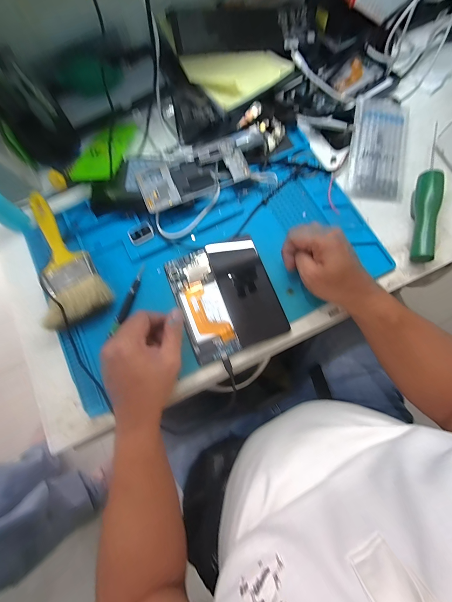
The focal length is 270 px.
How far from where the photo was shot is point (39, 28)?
415 millimetres

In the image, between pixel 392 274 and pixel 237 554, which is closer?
pixel 237 554

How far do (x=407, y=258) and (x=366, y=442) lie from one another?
26.7 centimetres

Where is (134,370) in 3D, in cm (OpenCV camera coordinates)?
(-10.1, 7.7, 30.1)

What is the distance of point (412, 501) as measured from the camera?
0.209 metres

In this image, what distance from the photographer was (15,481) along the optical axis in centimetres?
81.6

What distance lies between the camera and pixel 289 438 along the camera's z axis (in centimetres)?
36.0

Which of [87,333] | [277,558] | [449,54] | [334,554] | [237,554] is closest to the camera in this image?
[334,554]

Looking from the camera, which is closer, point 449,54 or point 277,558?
point 277,558

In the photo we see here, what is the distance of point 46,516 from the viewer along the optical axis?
69.1cm

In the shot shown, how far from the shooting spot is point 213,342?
374mm

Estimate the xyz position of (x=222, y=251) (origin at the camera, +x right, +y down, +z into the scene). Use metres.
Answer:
(-0.010, -0.134, 0.742)

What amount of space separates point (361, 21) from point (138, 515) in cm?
80.4

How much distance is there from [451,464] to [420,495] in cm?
4.1

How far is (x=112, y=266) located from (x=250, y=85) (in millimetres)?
360

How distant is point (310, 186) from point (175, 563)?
54.9 cm

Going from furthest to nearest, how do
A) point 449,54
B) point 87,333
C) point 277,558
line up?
point 449,54 > point 87,333 > point 277,558

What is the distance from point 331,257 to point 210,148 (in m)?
0.257

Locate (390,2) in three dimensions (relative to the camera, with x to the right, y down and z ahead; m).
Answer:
(0.269, -0.488, 0.445)

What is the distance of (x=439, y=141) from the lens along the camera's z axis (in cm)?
43.6

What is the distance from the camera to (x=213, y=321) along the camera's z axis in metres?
0.380

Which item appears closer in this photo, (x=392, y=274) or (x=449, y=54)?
(x=392, y=274)

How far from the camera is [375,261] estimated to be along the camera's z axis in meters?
0.405
